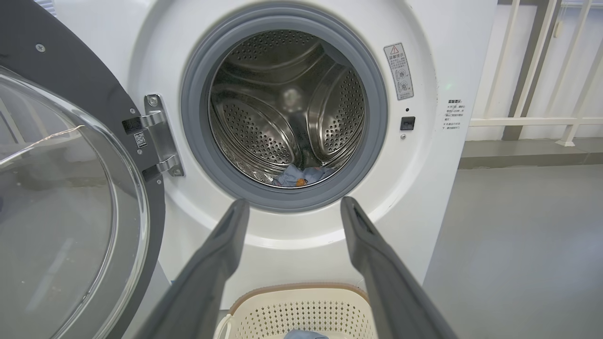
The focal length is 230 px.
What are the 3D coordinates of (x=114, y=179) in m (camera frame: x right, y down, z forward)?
(-0.227, 0.017, 0.277)

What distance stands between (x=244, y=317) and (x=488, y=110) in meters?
1.471

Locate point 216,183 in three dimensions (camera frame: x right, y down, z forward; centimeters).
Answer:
(-15.1, 3.3, 41.5)

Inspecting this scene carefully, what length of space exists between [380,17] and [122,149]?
367 millimetres

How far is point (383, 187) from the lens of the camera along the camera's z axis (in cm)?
42.3

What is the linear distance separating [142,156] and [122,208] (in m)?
0.076

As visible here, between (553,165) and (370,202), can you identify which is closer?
(370,202)

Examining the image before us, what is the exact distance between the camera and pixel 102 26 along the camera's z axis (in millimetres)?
289

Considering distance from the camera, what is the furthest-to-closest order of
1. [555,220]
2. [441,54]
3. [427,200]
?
[555,220] → [427,200] → [441,54]

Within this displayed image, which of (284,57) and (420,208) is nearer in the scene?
(420,208)

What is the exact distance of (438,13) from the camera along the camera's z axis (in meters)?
0.292

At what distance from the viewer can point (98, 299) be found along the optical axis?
0.261m

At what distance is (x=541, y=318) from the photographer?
511 millimetres

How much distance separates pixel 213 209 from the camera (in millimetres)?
440

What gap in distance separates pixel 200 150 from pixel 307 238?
0.861ft

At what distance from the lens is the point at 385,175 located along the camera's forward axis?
414mm

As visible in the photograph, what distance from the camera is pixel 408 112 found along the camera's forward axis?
1.203 feet

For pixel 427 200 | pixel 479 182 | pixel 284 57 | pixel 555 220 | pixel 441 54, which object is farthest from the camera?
pixel 479 182

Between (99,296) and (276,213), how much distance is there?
0.275 meters

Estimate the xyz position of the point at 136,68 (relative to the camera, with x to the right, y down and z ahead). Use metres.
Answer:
(-0.232, -0.137, 0.319)

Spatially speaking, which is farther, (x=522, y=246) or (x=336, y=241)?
(x=522, y=246)

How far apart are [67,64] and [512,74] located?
1.699 meters

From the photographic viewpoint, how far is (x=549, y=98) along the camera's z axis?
123.8 cm
